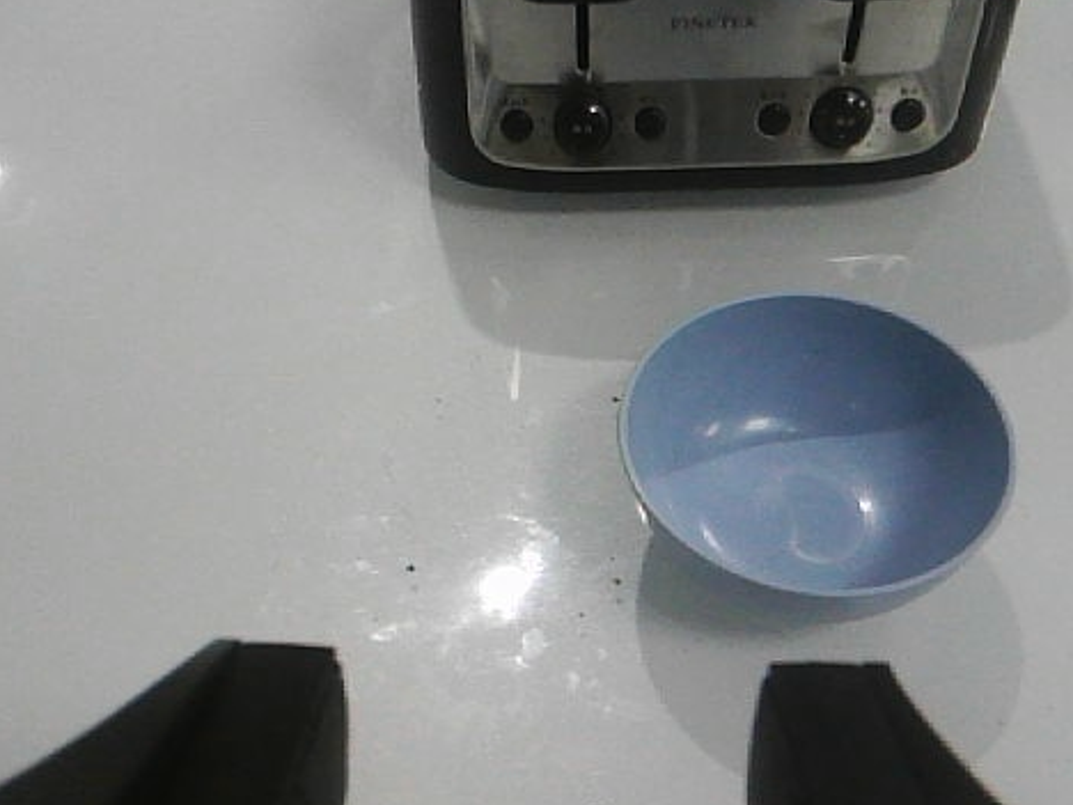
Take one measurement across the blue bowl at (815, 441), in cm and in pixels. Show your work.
Actual size ~ 13.2 cm
Edge pixels: (622, 447), (1009, 447)
Size in the image = 1009 - 622 = 387 px
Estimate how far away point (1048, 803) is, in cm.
36.6
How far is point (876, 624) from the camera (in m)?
0.408
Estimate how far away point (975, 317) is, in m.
0.497
